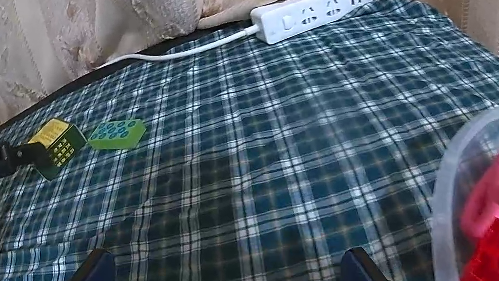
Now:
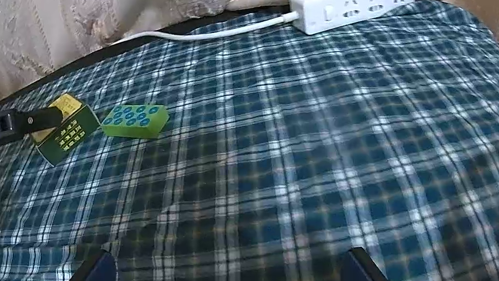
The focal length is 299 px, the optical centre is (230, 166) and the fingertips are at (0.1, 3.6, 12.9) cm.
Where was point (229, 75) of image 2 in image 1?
[198, 88]
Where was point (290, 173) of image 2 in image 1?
[244, 166]
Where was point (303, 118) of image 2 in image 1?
[258, 119]
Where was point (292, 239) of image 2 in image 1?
[244, 219]
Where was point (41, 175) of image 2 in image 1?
[39, 188]
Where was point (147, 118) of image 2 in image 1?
[126, 131]
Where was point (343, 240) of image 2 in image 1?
[287, 217]
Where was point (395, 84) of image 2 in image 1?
[345, 80]
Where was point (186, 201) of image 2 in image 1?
[158, 196]
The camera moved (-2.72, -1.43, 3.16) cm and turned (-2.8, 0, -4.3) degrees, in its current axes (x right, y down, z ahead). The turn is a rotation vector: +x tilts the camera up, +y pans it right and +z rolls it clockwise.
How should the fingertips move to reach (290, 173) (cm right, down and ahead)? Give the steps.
In image 1: (244, 166)
Lens distortion: small
Corrected for the turn = (244, 166) rotated by (2.8, 0, 4.3) degrees = (245, 152)
Disparity in x = 245 - 290 = -45 px
Pixels from centre = 245 - 230 = 15 px
Depth = (focal length * move right - pixels from centre * move ahead) / disparity = (299 * (-2.72) - 15 * 3.16) / (-45) = (-813.28 - 47.4) / (-45) = -860.68 / (-45) = 19.1 cm
Right of the camera = (x - centre x) * depth / focal length = (290 - 230) * 19.1 / 299 = 3.8 cm
Down from the camera = (y - centre y) * depth / focal length = (173 - 166) * 19.1 / 299 = 0.4 cm
From the fingertips = (right, down, depth) - fingertips = (3.8, 0.4, 19.1) - (0.1, 3.6, 12.9) = (3.7, -3.2, 6.2) cm
Would closing now pinch that exact spot? no
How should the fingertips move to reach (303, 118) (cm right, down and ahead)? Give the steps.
In image 1: (258, 119)
Lens distortion: small
Corrected for the turn = (258, 119) rotated by (2.8, 0, 4.3) degrees = (262, 106)
Disparity in x = 262 - 303 = -41 px
Pixels from centre = 262 - 230 = 32 px
Depth = (focal length * move right - pixels from centre * move ahead) / disparity = (299 * (-2.72) - 32 * 3.16) / (-41) = (-813.28 - 101.12) / (-41) = -914.4 / (-41) = 22.3 cm
Right of the camera: about 5.6 cm
Down from the camera: about -3.7 cm
From the fingertips = (right, down, depth) - fingertips = (5.6, -3.7, 22.3) - (0.1, 3.6, 12.9) = (5.5, -7.3, 9.4) cm
Would closing now pinch that exact spot? no
